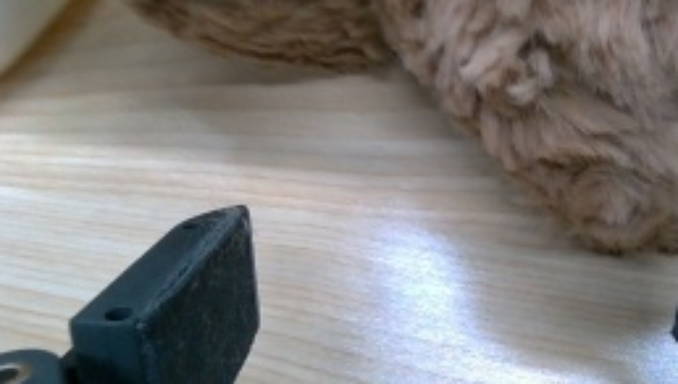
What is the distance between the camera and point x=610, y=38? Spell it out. seventy-eight millimetres
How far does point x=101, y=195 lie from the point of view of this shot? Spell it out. one hundred fifty-seven millimetres
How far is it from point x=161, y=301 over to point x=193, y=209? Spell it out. eighty-one millimetres
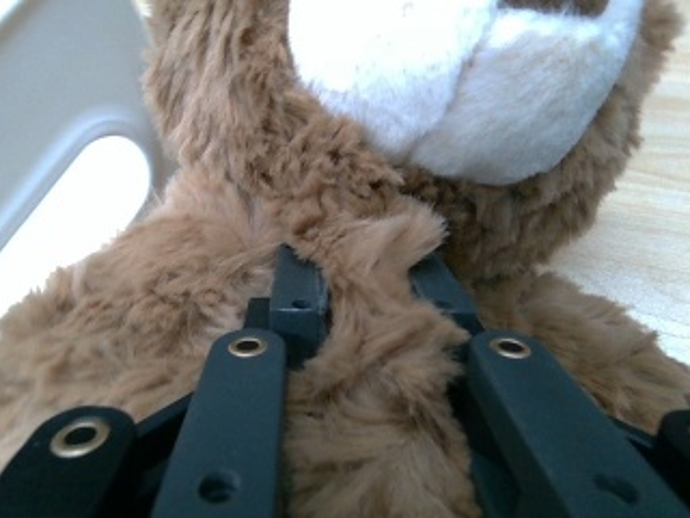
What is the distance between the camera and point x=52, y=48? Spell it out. one hundred seven millimetres
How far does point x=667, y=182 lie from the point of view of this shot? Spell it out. two hundred eight millimetres
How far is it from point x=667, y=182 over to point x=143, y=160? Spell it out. two hundred ten millimetres
